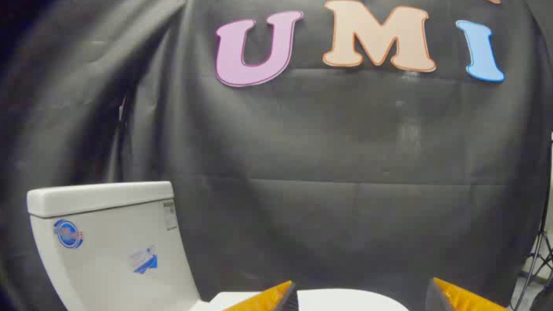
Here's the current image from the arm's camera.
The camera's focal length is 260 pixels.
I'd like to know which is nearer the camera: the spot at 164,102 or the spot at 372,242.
The spot at 372,242 is in front.
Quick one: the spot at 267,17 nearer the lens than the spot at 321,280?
nope
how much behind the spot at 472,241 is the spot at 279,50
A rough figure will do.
My estimate is 240 millimetres.
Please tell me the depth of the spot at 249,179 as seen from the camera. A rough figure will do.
767 millimetres.
